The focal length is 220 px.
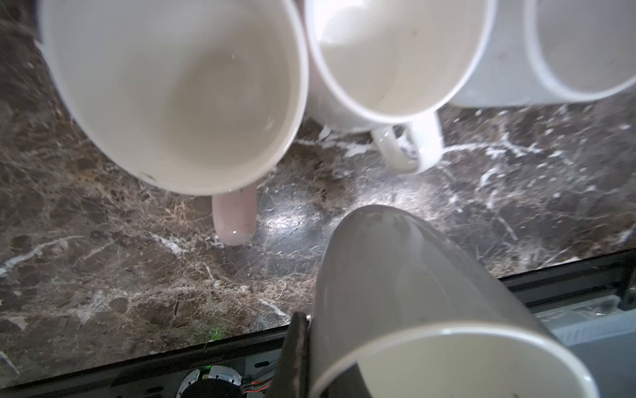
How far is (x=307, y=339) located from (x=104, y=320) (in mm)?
243

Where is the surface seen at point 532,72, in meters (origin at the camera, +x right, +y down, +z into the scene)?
(0.096, -0.052, 0.098)

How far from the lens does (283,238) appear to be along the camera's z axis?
20.8 centimetres

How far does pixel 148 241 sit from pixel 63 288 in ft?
0.287

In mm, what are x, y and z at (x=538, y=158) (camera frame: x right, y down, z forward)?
(219, -37, 218)

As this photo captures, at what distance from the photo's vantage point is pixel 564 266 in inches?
10.47

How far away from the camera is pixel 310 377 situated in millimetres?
62

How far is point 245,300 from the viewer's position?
22.3cm

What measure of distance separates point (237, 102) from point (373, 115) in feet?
0.376

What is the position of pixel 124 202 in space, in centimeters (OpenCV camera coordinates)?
(-15.5, 0.2, 18.1)

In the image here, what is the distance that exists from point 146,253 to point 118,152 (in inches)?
6.07

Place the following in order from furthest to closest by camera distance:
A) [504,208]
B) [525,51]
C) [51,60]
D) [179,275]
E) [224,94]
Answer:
[504,208] > [179,275] > [224,94] > [525,51] > [51,60]

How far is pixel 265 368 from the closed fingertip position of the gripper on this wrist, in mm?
210

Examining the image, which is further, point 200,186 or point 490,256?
point 490,256

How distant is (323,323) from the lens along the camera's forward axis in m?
0.073

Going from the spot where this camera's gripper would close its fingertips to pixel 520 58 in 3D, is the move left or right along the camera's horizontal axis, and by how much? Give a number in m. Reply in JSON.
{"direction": "right", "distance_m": 0.091}

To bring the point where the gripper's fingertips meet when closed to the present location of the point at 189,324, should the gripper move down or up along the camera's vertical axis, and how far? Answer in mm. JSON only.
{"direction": "down", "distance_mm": 66}

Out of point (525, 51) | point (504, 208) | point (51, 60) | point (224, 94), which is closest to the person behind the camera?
point (51, 60)

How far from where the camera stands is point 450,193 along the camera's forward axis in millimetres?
217

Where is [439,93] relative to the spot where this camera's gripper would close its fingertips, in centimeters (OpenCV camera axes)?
(5.8, -9.6, 0.8)

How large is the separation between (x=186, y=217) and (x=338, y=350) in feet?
0.576

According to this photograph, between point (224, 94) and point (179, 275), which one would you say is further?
point (179, 275)

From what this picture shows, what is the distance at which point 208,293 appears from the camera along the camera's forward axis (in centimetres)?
21.5

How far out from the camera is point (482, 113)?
0.647ft

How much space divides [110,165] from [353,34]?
0.680 ft

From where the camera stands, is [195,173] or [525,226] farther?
[525,226]

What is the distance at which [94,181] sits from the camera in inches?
6.82
